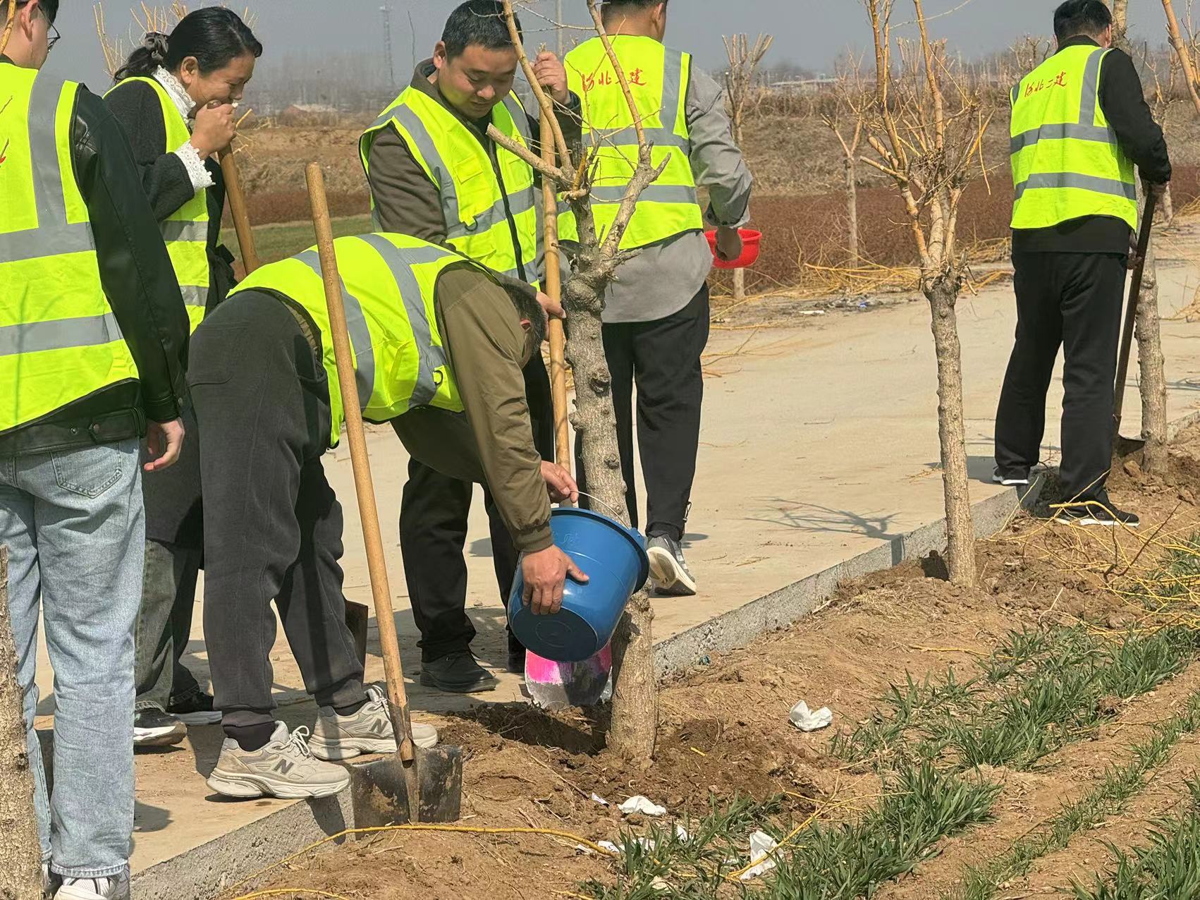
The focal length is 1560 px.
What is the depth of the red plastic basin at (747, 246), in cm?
766.0
